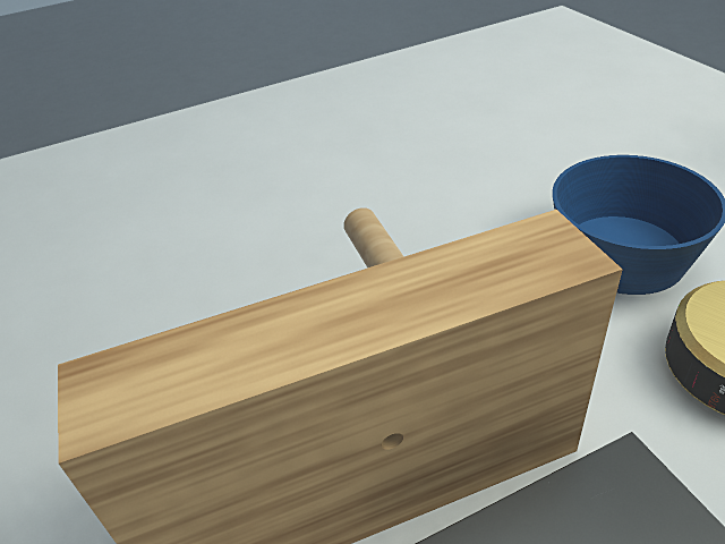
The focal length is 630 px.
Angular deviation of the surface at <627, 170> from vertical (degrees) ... 14 deg
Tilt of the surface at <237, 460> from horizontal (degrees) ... 90 deg
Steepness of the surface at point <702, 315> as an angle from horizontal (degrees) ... 0 deg
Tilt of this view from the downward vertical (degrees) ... 49 deg
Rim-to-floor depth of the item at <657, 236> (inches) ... 1.8 inches
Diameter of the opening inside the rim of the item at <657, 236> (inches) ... 4.0 inches
